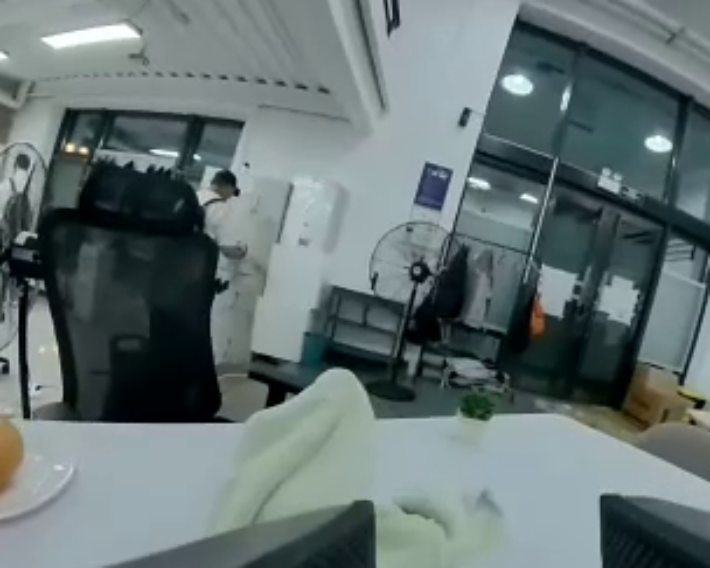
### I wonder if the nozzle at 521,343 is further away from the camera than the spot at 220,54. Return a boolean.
Not found.

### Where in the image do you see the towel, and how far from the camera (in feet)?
323,463, 0.7 feet

